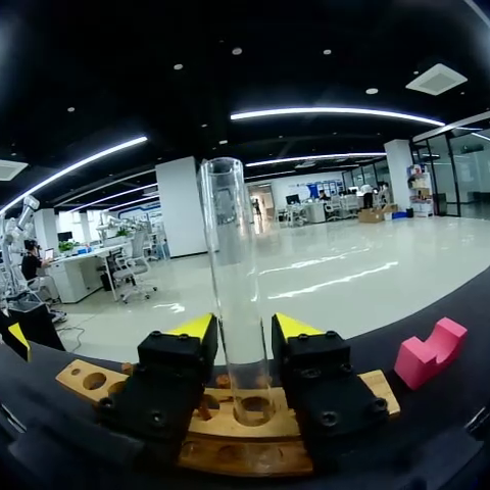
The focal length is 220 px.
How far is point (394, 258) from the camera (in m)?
2.595
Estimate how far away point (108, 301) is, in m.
2.579
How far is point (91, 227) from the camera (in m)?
5.068
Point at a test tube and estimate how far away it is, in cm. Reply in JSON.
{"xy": [226, 201], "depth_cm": 10.2}
